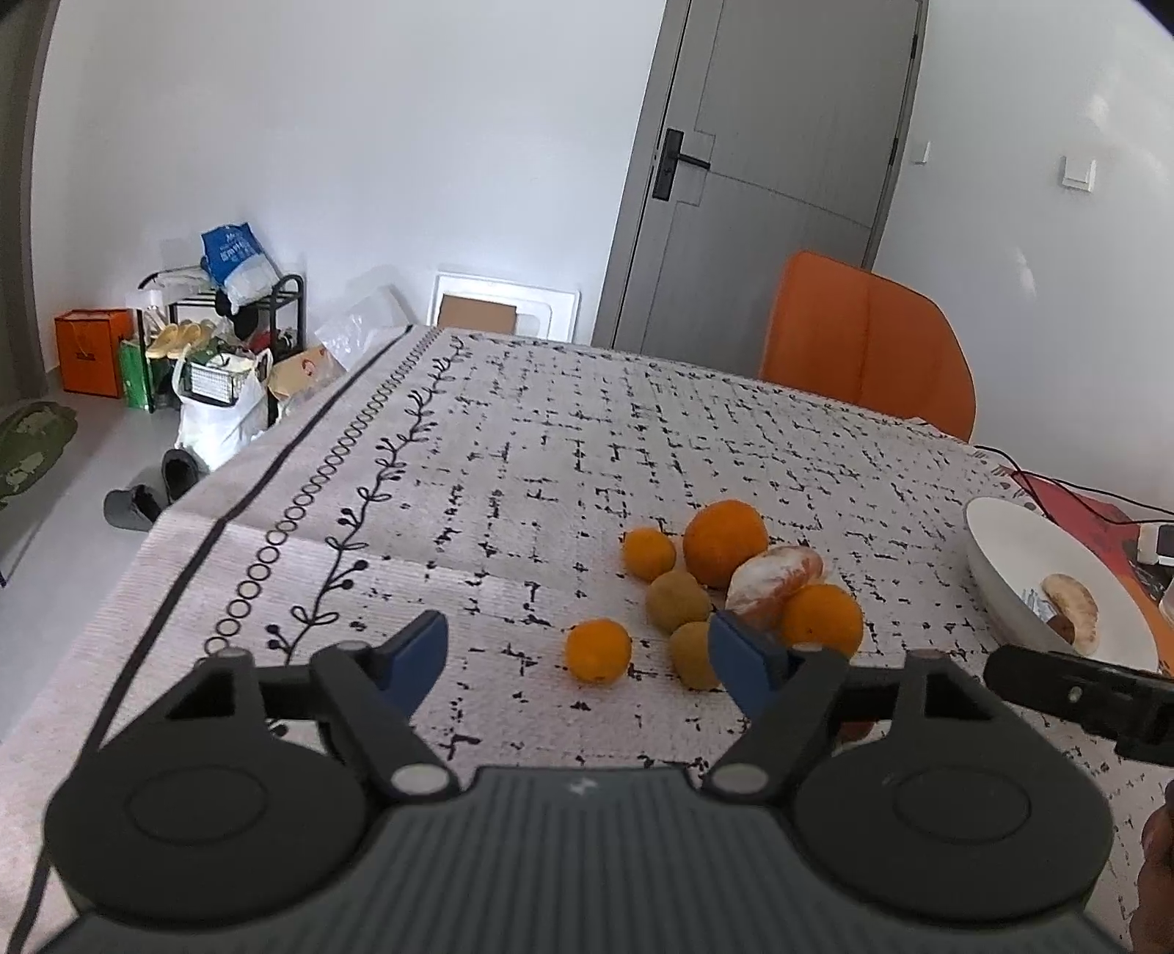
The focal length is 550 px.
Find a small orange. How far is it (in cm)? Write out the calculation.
Location: (596, 647)
Endpoints: (564, 650), (630, 650)
Apparent size = 630 - 564 = 66 px
True size ~ 2.4 cm
Depth = focal length * true size / apparent size = 550 * 2.4 / 66 = 20.0 cm
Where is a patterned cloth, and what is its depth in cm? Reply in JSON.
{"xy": [475, 478], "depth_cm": 29.5}
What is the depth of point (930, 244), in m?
1.265
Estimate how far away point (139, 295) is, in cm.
129.8
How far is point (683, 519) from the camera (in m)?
0.297
